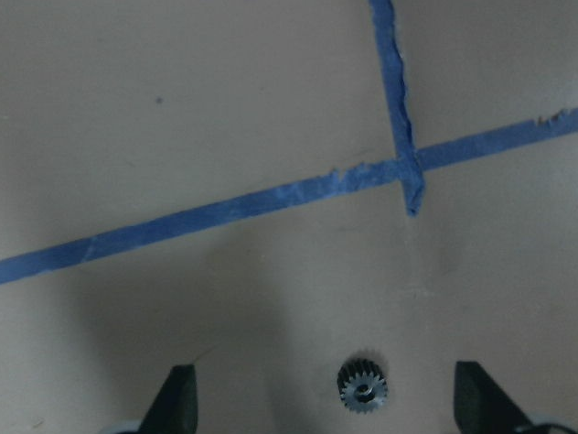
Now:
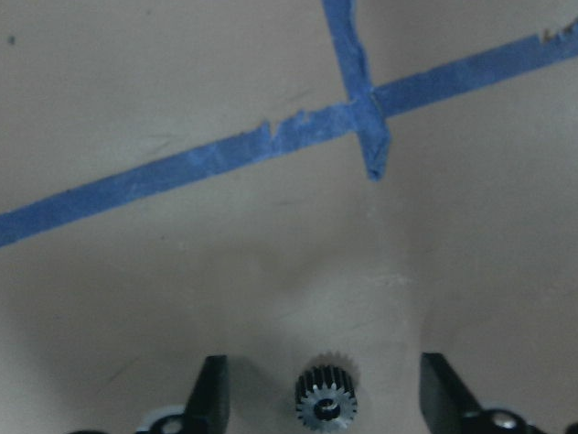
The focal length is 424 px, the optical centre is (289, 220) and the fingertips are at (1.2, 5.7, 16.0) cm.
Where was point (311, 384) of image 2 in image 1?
[354, 372]
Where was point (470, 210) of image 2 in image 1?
[480, 242]
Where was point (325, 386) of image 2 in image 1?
[365, 374]
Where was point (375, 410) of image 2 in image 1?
[399, 397]
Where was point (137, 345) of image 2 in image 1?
[215, 337]
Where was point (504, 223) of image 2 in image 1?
[504, 253]
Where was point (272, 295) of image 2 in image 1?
[326, 301]
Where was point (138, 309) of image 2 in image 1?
[221, 307]
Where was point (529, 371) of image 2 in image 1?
[520, 371]
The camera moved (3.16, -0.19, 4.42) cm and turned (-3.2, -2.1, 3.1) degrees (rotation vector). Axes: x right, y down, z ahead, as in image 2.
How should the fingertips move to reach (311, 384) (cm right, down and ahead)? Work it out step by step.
Match in image 1: (354, 372)
Lens distortion: small
With the camera's turn undone = (354, 372) rotated by (3.2, 2.1, -3.1) degrees = (376, 343)
Parallax in x = 376 − 311 = 65 px
Pixels from centre = 376 − 289 = 87 px
Depth = (focal length × move right − pixels from centre × move ahead) ÷ parallax = (424 × 3.16 − 87 × 4.42) ÷ 65 = (1339.84 − 384.54) ÷ 65 = 955.3 ÷ 65 = 14.7 cm
Right of the camera = (x − centre x) × depth ÷ focal length = (311 − 289) × 14.7 ÷ 424 = 0.8 cm
Down from the camera = (y − centre y) × depth ÷ focal length = (384 − 220) × 14.7 ÷ 424 = 5.7 cm
From the fingertips = (right, down, depth) − fingertips = (0.8, 5.7, 14.7) − (1.2, 5.7, 16.0) = (-0.4, 0.0, -1.3) cm
Would closing now pinch that exact spot? yes
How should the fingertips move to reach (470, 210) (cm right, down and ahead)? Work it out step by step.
Match in image 1: (480, 242)
Lens distortion: small
With the camera's turn undone = (480, 242) rotated by (3.2, 2.1, -3.1) degrees = (499, 208)
Parallax in x = 499 − 470 = 29 px
Pixels from centre = 499 − 289 = 210 px
Depth = (focal length × move right − pixels from centre × move ahead) ÷ parallax = (424 × 3.16 − 210 × 4.42) ÷ 29 = (1339.84 − 928.2) ÷ 29 = 411.64 ÷ 29 = 14.2 cm
Right of the camera = (x − centre x) × depth ÷ focal length = (470 − 289) × 14.2 ÷ 424 = 6.1 cm
Down from the camera = (y − centre y) × depth ÷ focal length = (210 − 220) × 14.2 ÷ 424 = -0.3 cm
From the fingertips = (right, down, depth) − fingertips = (6.1, -0.3, 14.2) − (1.2, 5.7, 16.0) = (4.9, -6.0, -1.8) cm
Would closing now pinch that exact spot? no
